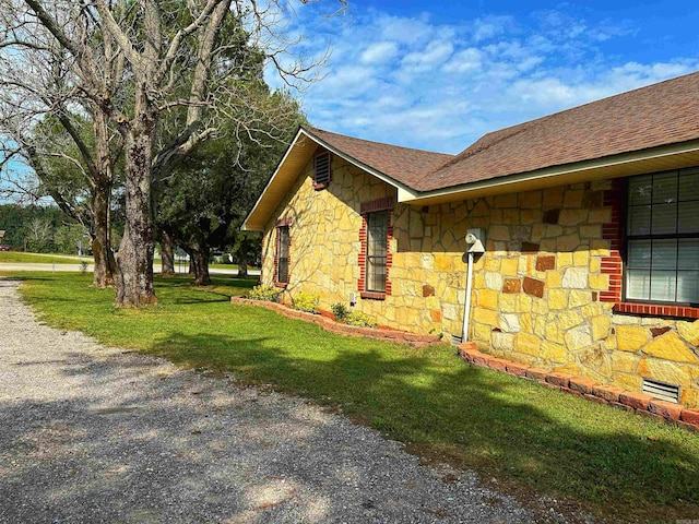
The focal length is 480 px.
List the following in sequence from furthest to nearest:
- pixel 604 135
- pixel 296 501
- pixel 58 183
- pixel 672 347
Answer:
pixel 58 183
pixel 604 135
pixel 672 347
pixel 296 501

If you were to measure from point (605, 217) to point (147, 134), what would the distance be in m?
11.0

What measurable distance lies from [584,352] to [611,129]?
3094 millimetres

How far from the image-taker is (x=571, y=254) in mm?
6441

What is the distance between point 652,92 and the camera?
8078 mm

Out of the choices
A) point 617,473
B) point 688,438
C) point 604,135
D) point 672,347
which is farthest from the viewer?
point 604,135

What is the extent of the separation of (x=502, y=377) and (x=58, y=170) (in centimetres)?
2251

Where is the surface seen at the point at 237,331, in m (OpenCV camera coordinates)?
(-2.27, 1.41, 9.62)

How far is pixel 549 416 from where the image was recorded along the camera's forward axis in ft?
16.3

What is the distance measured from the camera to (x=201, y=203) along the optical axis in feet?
66.8

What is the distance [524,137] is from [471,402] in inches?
231

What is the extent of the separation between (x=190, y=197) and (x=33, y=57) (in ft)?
24.5

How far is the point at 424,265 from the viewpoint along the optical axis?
9.26m

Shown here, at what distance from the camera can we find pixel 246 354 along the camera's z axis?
295 inches

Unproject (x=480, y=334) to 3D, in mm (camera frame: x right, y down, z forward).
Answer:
(2171, 1208, 7902)

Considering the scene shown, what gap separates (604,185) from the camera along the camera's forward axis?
604cm

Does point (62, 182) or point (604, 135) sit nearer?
point (604, 135)

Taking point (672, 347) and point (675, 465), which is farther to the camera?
point (672, 347)

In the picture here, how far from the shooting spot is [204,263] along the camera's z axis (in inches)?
904

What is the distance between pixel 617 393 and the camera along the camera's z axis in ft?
17.8

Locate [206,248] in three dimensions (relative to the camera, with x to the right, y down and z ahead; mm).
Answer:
(-6751, -647, 22500)

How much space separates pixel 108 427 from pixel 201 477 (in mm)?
1470

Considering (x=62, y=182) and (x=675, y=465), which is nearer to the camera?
(x=675, y=465)
